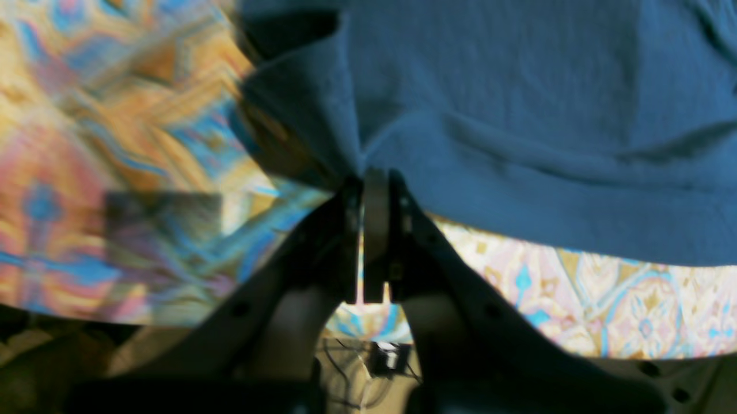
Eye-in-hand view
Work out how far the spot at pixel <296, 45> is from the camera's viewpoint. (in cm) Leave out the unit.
14.4
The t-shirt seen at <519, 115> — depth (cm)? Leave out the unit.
16.6
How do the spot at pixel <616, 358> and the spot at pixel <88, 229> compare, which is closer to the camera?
spot at pixel <88, 229>
